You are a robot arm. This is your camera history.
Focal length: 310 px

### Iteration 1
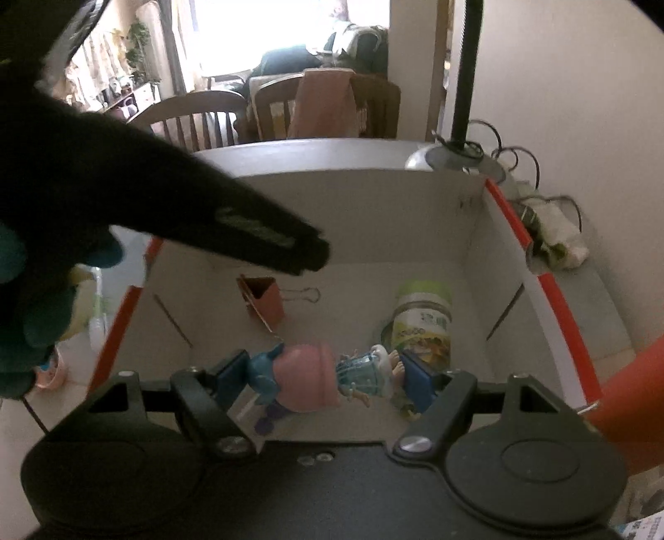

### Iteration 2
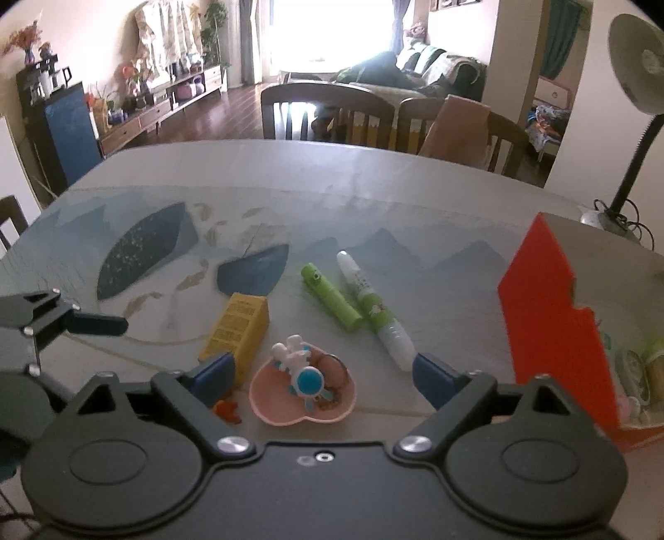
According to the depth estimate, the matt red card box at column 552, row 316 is 19 centimeters from the camera.
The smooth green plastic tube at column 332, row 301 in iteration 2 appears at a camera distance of 27 centimeters.
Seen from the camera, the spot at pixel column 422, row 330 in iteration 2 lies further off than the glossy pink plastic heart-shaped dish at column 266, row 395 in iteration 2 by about 6 centimeters.
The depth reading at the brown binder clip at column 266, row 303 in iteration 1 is 23 centimeters.
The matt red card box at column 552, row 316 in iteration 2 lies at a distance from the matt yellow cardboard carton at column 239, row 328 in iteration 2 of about 24 centimeters.
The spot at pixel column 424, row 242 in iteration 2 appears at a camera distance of 35 centimeters.
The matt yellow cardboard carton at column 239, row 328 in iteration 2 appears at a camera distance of 23 centimeters.
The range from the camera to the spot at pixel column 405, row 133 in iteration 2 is 84 centimeters.
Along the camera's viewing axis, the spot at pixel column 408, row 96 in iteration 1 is 164 centimeters out.
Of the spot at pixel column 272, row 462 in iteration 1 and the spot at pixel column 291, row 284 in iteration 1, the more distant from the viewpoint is the spot at pixel column 291, row 284 in iteration 1.
